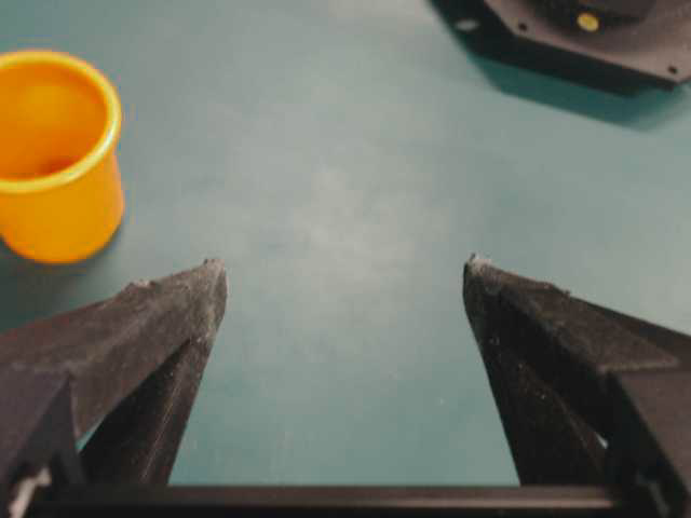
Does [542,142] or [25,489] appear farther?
[542,142]

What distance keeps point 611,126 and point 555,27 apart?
0.191 ft

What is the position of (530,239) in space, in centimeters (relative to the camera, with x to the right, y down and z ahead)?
(8.9, -0.7, 31.0)

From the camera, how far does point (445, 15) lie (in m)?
0.376

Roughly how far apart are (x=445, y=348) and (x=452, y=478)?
52mm

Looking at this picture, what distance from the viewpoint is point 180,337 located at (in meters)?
0.133

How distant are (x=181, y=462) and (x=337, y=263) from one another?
101mm

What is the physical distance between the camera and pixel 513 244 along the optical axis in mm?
308

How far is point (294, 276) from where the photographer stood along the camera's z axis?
0.934 ft

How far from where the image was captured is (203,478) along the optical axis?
24.0 cm

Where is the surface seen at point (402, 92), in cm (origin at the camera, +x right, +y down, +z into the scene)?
(3.5, -8.1, 34.4)

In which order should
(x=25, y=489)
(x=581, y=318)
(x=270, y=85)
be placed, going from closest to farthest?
(x=25, y=489) < (x=581, y=318) < (x=270, y=85)

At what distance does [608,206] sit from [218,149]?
0.606 ft

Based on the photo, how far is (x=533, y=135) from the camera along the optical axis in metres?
0.342

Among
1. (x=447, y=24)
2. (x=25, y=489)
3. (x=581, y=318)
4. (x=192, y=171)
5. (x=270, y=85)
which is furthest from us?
(x=447, y=24)

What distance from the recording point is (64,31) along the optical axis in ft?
1.095

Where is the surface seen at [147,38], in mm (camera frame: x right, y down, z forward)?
(-92, -107, 339)

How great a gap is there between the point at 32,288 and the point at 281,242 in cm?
10.0

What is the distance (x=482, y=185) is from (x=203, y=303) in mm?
205

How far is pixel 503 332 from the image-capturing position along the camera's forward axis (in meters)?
0.136

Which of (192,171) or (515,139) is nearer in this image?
(192,171)

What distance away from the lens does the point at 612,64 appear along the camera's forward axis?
341 mm

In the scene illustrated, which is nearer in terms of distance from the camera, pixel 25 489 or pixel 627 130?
pixel 25 489
